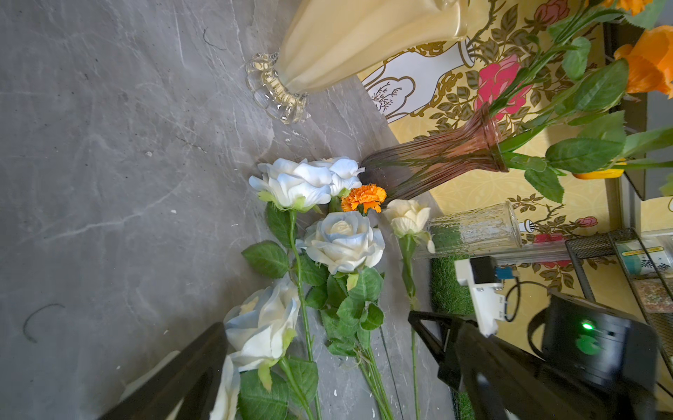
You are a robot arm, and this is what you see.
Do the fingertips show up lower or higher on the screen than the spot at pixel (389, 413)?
In the image, the fingertips appear higher than the spot at pixel (389, 413).
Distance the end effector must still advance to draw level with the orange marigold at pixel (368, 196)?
24.8 cm forward.
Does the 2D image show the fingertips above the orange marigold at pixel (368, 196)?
No.
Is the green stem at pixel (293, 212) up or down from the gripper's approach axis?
It's down in the gripper's frame.
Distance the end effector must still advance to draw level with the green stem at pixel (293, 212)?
17.5 cm forward.
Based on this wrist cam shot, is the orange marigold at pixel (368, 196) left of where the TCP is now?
no
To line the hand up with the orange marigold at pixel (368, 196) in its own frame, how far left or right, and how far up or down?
It's 4.4 cm right and 5.7 cm down.
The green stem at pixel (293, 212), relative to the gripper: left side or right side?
The answer is left.
